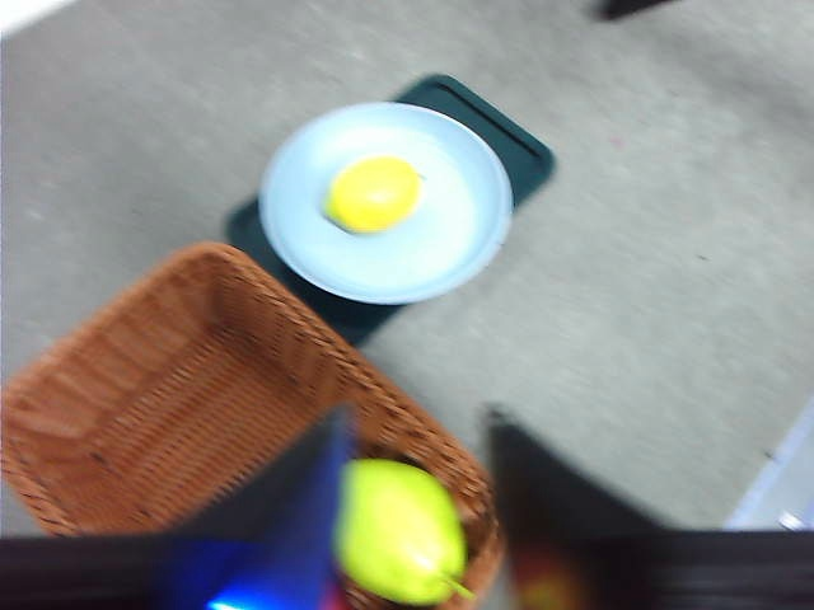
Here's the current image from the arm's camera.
Tell me the x, y and z of the green apple as seen from the camera, in inches, with x right, y down, z forward. -0.5, 4.7, 12.1
Determine the 3D coordinates of the yellow lemon in the camera frame, defined as x right, y down, z forward, and express them in inches. -1.3, -3.4, 17.6
